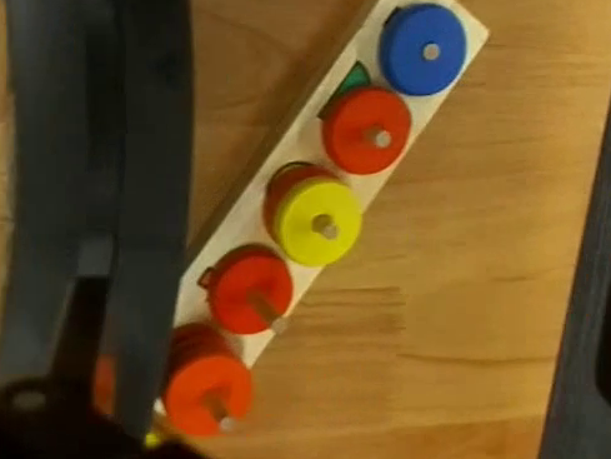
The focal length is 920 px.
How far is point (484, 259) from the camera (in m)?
0.440
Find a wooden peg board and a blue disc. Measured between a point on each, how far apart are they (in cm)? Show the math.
Wooden peg board: at (233, 229), depth ≈ 38.4 cm
Blue disc: at (421, 38), depth ≈ 37.2 cm
Gap across the image ≈ 10.9 cm
Depth gap = 38.4 - 37.2 = 1.2 cm
Straight-line distance = √(gap across the image² + depth gap²) = √(10.9² + 1.2²) = 11.0 cm
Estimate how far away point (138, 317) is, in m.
0.323
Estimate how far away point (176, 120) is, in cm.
31.6
